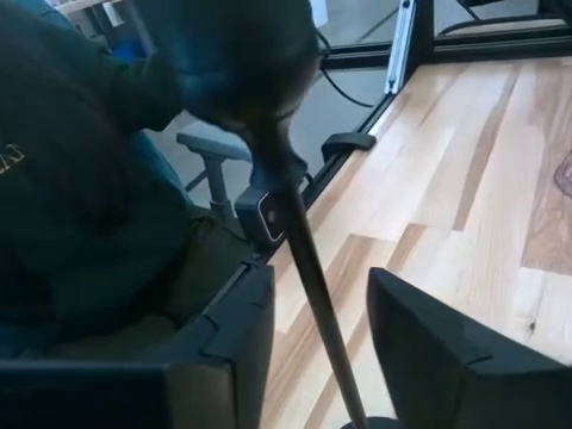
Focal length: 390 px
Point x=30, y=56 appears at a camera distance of 50.9 centimetres.
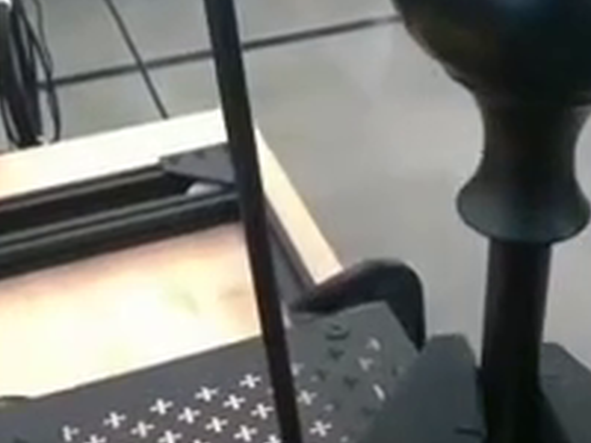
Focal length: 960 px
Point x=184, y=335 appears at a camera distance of 56.3 centimetres.
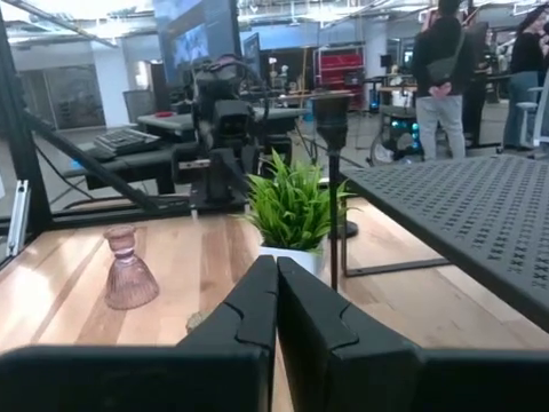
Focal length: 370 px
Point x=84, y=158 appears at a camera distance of 65.3 centimetres.
